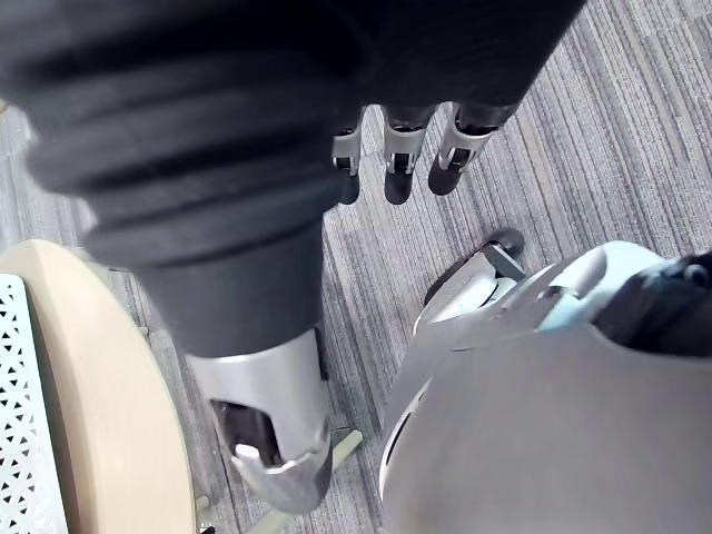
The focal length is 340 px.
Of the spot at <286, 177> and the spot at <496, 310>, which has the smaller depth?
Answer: spot at <286, 177>
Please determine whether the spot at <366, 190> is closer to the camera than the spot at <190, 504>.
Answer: No.
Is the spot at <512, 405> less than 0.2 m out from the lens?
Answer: Yes.
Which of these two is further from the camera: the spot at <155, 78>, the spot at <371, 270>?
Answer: spot at <371, 270>
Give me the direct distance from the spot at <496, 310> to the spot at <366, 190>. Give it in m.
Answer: 0.484
